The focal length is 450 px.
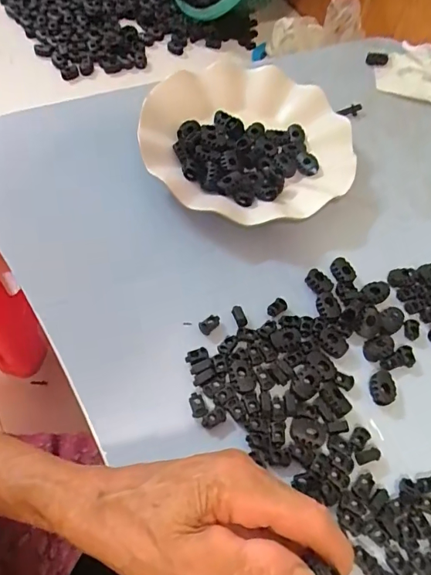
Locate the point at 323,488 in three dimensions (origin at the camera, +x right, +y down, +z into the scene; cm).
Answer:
(6.4, 12.0, 26.7)

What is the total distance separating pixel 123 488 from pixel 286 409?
0.119 meters

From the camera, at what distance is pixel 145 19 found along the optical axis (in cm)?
61.8

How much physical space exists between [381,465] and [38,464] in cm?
20.1

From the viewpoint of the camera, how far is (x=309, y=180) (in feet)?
1.249

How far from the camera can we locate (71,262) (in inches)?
23.33

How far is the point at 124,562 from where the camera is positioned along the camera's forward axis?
19.8 cm

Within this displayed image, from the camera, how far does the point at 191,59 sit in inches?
23.16

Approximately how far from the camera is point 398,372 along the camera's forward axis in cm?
31.0

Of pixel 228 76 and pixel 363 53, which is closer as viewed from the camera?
pixel 228 76

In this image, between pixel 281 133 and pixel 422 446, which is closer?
pixel 422 446

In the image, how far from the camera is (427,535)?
25.8 centimetres

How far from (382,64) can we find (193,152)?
0.251m

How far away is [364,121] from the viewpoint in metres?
0.431

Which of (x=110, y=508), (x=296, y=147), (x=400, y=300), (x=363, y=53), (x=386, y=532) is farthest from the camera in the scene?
(x=363, y=53)

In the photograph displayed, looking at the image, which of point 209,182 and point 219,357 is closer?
point 219,357

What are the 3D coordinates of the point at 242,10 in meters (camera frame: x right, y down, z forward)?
(0.034, -0.343, 0.555)

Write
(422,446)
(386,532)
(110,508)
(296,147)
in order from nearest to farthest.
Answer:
(110,508) → (386,532) → (422,446) → (296,147)

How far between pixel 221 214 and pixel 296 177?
88 millimetres

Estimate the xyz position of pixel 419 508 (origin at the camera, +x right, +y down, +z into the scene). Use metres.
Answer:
(0.121, 0.131, 0.265)

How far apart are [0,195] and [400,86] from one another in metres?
0.441

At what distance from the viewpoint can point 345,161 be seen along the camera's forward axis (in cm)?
37.3

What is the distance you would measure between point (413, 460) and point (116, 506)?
0.616 ft
